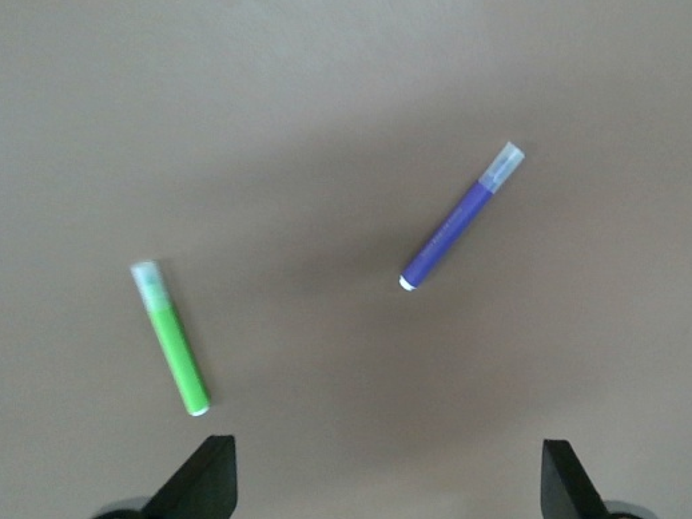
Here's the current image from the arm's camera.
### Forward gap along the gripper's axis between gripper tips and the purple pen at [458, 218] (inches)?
8.6 inches

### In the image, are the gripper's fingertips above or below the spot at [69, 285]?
below

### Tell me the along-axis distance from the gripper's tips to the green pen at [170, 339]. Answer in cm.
22.1 centimetres

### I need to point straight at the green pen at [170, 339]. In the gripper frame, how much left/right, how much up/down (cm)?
left: 18.0 centimetres, down: 2.1 centimetres

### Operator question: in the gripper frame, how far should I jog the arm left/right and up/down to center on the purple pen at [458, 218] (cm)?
right: 3.5 centimetres, up: 6.9 centimetres

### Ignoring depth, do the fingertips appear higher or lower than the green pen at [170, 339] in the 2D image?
lower

